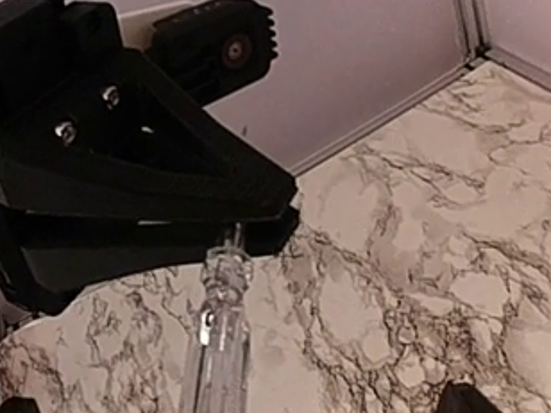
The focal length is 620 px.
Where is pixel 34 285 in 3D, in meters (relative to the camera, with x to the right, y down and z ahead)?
(-0.077, 0.027, 0.189)

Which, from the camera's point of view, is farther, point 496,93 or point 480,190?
point 496,93

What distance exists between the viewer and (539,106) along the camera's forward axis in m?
0.661

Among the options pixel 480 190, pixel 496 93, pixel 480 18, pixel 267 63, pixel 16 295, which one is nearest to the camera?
pixel 16 295

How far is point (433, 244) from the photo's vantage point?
0.581m

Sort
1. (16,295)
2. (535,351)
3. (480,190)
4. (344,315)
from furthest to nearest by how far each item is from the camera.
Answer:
1. (480,190)
2. (344,315)
3. (535,351)
4. (16,295)

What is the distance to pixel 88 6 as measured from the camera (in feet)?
0.599

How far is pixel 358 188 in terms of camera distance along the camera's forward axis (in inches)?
26.34

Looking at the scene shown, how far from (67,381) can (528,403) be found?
0.434m

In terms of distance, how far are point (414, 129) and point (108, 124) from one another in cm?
57.3

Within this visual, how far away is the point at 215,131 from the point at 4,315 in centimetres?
63.8

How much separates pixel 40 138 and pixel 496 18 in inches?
28.60

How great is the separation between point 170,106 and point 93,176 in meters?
0.035

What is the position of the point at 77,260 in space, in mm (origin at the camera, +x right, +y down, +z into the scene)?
(-57, 17, 174)

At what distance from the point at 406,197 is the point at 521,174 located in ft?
0.402

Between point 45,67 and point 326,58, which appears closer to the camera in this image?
point 45,67

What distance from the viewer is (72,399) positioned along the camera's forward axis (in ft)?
1.882

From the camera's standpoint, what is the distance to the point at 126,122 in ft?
0.606

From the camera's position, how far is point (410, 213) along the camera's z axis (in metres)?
0.616

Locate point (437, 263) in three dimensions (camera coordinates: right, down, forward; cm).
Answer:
(15.0, 5.5, 56.2)

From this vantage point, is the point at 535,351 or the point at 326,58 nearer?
the point at 535,351

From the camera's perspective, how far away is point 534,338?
0.473 m

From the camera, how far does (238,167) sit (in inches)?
6.55
